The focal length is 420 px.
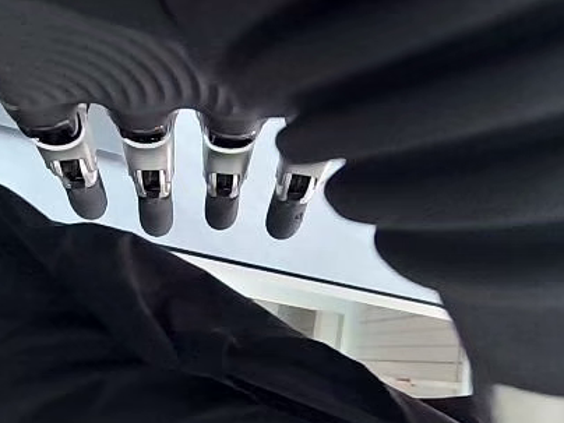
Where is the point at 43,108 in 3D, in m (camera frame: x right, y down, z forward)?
(-0.056, -0.024, 0.097)

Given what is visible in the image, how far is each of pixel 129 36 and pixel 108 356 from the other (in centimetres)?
14.0

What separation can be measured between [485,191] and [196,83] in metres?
0.059

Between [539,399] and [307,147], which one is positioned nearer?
[307,147]

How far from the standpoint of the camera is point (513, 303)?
8.9cm

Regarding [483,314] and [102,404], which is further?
[102,404]

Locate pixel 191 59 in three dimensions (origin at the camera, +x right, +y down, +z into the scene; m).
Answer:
(-0.018, -0.029, 0.084)

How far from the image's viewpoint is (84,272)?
175mm

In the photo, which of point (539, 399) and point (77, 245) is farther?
point (77, 245)

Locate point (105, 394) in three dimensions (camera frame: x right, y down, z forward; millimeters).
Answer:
(-78, 81, 170)

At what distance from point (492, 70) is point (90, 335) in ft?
0.566

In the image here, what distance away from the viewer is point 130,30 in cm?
7.7

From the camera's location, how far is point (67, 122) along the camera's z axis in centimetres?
10.7

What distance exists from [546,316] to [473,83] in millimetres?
62

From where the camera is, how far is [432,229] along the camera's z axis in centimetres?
7.7

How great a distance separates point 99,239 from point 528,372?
170 millimetres

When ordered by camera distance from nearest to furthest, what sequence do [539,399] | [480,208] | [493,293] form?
[480,208], [493,293], [539,399]

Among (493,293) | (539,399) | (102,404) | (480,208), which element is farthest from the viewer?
(102,404)

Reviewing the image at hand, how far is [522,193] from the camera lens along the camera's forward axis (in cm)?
6.1

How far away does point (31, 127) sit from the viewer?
106 mm

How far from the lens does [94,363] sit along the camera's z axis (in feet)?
0.555

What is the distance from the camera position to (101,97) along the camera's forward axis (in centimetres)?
9.5

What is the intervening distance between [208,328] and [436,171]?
0.138 metres
